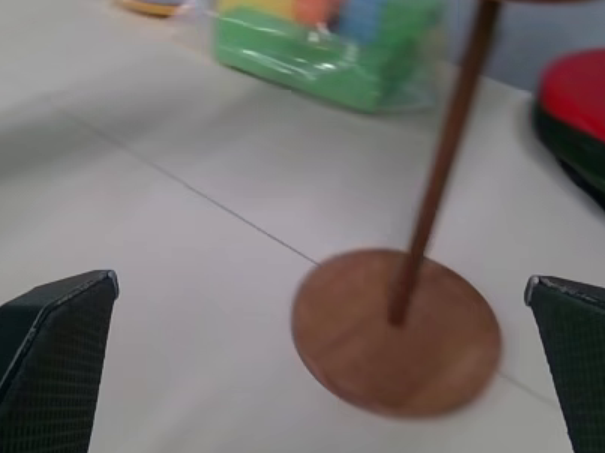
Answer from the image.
Estimate depth: the spot at pixel (92, 287).
~8.6 centimetres
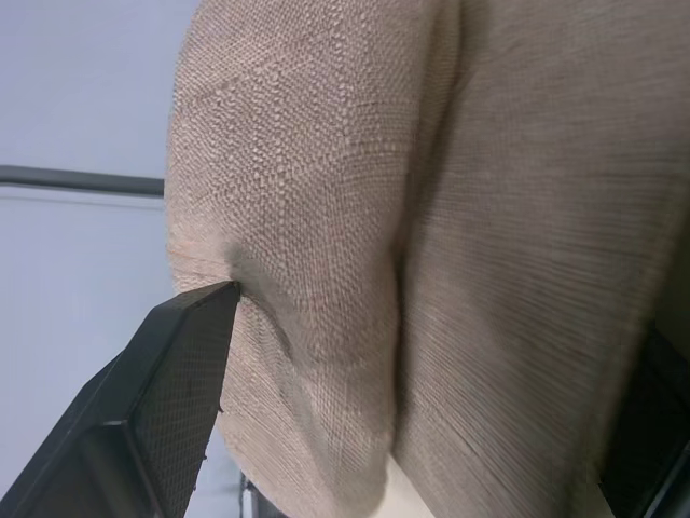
Estimate depth: the spot at pixel (177, 226).
~11.5 centimetres
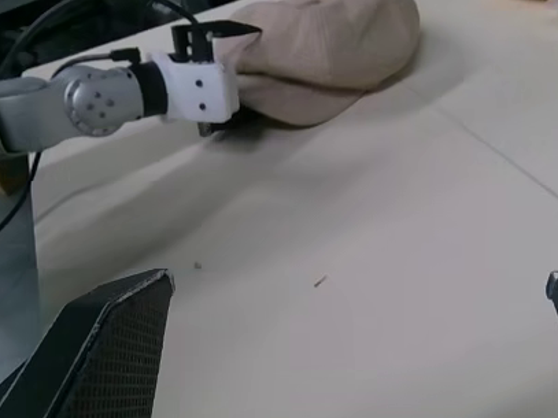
Estimate depth: the spot at pixel (299, 299).
~36.2 centimetres
